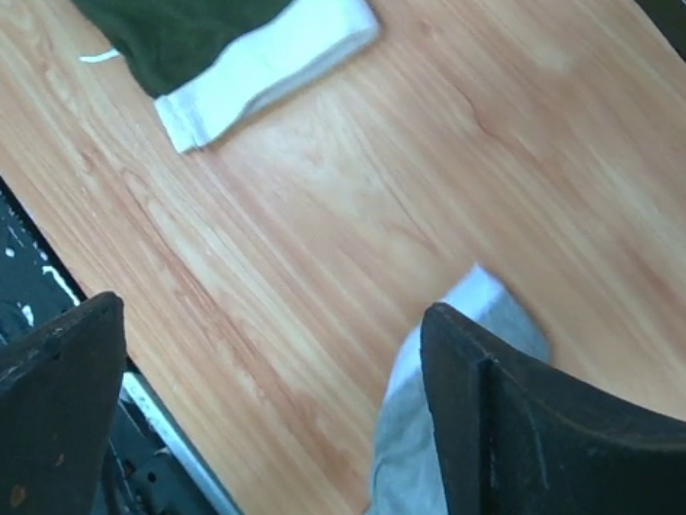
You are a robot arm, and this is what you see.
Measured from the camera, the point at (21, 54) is 39.6 centimeters away.
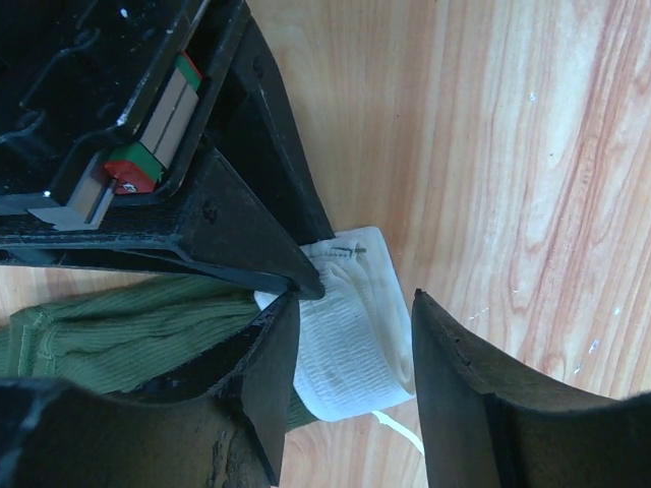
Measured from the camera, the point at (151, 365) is 18.3 centimeters away.
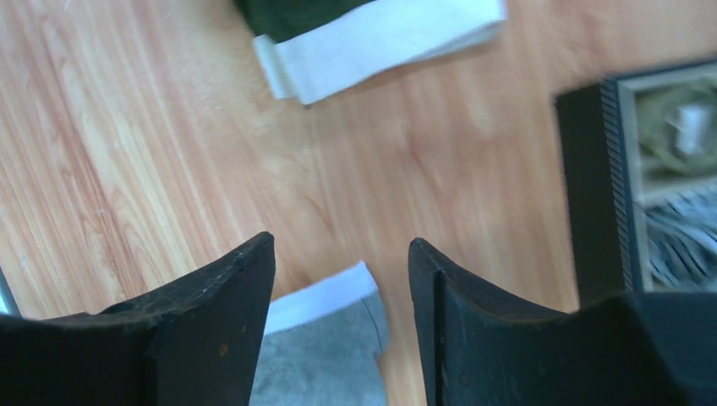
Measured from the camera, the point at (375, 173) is 21.7 centimeters away.
